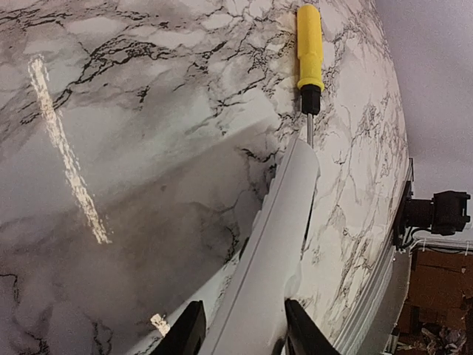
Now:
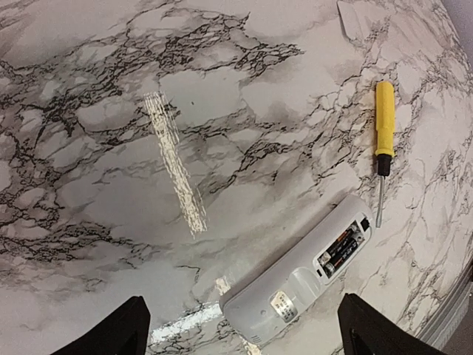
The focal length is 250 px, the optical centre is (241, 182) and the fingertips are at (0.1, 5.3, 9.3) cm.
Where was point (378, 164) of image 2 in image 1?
[302, 100]
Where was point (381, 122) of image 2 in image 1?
[306, 47]
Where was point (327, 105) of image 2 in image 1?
[233, 10]
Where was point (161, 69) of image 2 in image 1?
out of view
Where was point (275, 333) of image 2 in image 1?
out of view
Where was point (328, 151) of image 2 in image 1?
[233, 68]
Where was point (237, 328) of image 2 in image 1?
out of view
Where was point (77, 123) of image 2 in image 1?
out of view
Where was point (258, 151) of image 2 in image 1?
[116, 51]
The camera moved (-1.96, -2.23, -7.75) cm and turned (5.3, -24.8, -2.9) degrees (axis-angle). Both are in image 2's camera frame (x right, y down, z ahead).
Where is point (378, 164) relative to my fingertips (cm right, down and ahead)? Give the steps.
In image 1: (302, 100)
Lens distortion: too large to triangulate
Depth by eye ≈ 20.6 cm
Right of the camera ≈ 12.7 cm
Down from the camera ≈ -1.7 cm
From the fingertips = (right, down, depth) - fingertips = (12.7, -1.7, 20.6) - (0.1, 5.3, 9.3) = (12.6, -7.0, 11.3) cm
Between the fingers? no
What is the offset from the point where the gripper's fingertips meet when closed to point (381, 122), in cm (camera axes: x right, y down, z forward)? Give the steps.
In image 1: (306, 47)
Lens distortion: too large to triangulate
Depth by eye ≈ 20.9 cm
Right of the camera ≈ 13.5 cm
Down from the camera ≈ -5.8 cm
From the fingertips = (right, down, depth) - fingertips = (13.5, -5.8, 20.9) - (0.1, 5.3, 9.3) = (13.4, -11.1, 11.6) cm
Between the fingers? no
